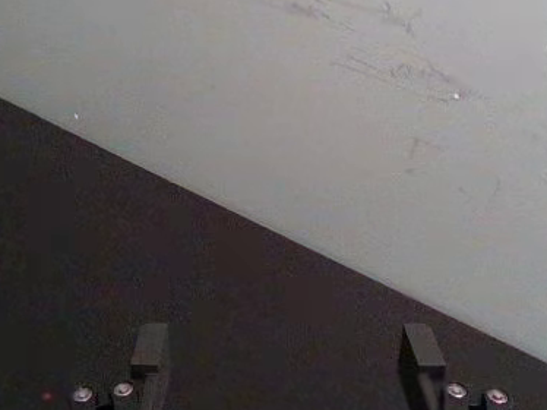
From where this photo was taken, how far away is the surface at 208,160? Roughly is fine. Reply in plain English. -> Close to 46 cm.
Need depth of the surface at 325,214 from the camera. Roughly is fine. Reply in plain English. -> Its depth is about 45 cm.
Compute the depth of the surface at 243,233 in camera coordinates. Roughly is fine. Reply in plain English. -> Looks like 43 cm.
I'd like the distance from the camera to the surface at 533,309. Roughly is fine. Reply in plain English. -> The depth is 44 cm.
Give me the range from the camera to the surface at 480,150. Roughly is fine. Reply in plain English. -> I'd say 40 cm.
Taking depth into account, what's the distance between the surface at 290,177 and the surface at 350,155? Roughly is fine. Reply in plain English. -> I get 5 cm.
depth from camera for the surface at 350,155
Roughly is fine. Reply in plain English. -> Its depth is about 43 cm.
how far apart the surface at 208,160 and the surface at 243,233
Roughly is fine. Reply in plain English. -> They're about 7 cm apart.
